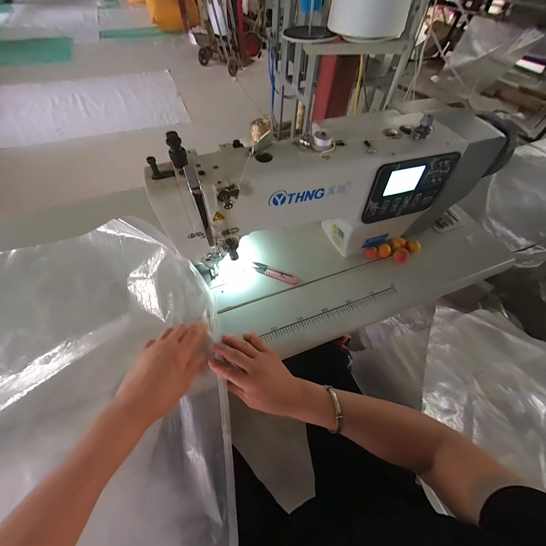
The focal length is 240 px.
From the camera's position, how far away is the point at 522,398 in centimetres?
54.1

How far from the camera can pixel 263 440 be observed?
85.4 cm

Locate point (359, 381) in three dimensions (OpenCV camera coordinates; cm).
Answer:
(25.6, 32.2, 69.5)

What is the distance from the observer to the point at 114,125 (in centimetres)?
197.2

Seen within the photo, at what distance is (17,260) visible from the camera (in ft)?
1.52

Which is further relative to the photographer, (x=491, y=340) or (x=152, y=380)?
(x=491, y=340)

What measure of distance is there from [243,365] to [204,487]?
0.557 ft

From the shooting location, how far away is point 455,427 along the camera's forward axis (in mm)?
500

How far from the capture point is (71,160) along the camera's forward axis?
5.764ft

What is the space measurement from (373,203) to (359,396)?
30.0cm

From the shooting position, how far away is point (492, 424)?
1.677 feet

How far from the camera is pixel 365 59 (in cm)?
74.0

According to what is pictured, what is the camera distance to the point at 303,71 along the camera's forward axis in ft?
4.52

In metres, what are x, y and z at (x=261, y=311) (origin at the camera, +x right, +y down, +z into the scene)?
(-0.022, 0.070, 0.428)

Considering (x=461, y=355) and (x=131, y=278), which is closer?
(x=131, y=278)

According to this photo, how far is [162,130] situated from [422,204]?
2.31m

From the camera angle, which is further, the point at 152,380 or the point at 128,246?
the point at 128,246

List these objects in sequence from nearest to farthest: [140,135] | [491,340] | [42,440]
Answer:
1. [42,440]
2. [491,340]
3. [140,135]

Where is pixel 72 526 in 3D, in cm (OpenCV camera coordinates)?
(-17.7, 22.3, 20.8)

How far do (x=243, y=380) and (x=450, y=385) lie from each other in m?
0.57

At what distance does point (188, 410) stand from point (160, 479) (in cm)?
9.6

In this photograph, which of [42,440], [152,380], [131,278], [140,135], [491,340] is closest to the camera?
[152,380]

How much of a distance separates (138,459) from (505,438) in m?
0.68
